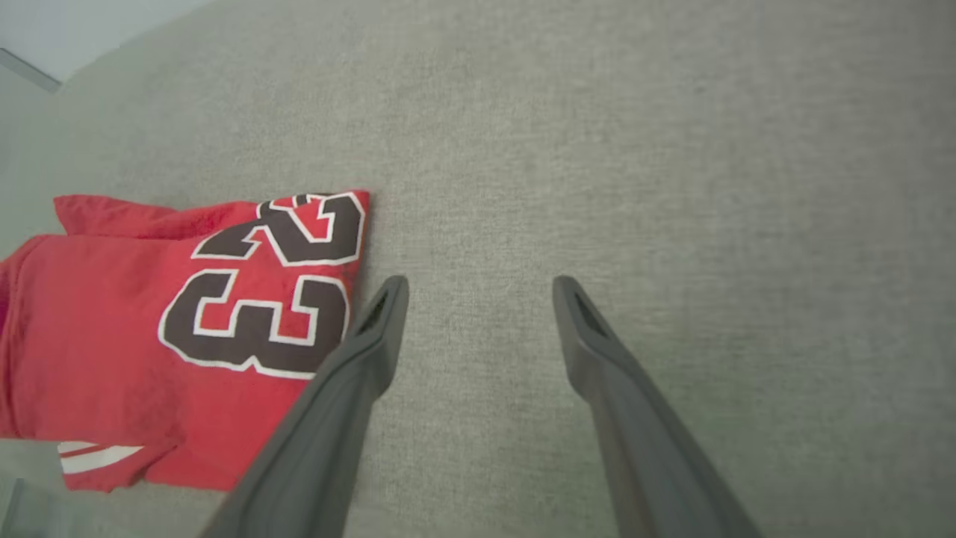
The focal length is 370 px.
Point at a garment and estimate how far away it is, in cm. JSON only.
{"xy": [174, 308], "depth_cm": 15.6}
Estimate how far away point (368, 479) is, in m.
0.157
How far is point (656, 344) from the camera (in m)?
0.135
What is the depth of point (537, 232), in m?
0.159
